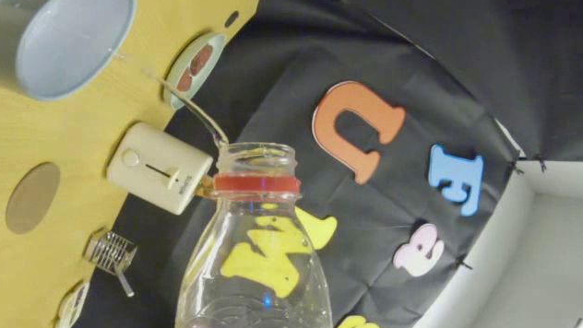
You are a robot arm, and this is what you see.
what is distance of the little metal rack at x=112, y=252 to the camera
Measure in centimetres.
From the lens, the little metal rack at x=112, y=252 is about 57.4 centimetres away.

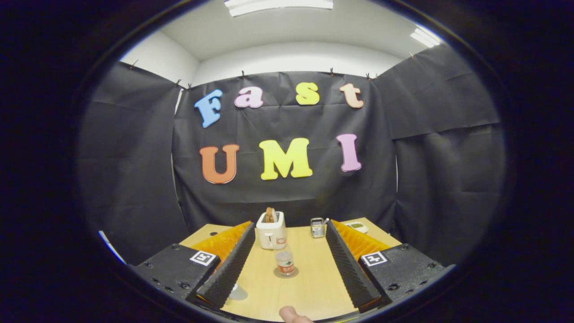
what is distance of the spot at x=337, y=114 to the camera
Measure in centimetres.
From the lens, the spot at x=337, y=114 is about 103.7 centimetres away.

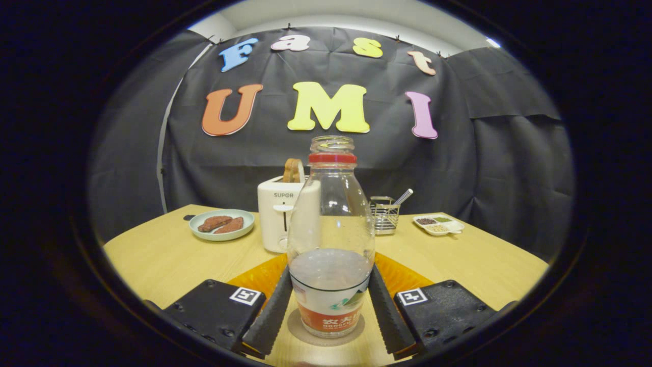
what is distance of the white toaster at x=278, y=214 to the camera
Measure in centimetres.
From the lens, the white toaster at x=278, y=214 is about 28.8 centimetres away.

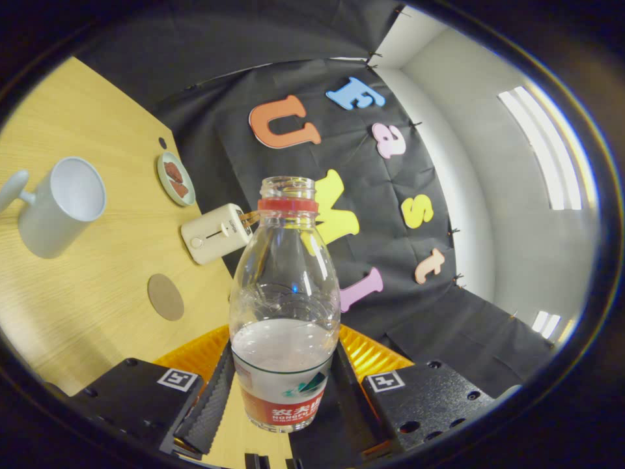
what is distance of the spot at x=387, y=335 to the camera
Measure in centimetres.
From the lens, the spot at x=387, y=335 is about 109.3 centimetres away.

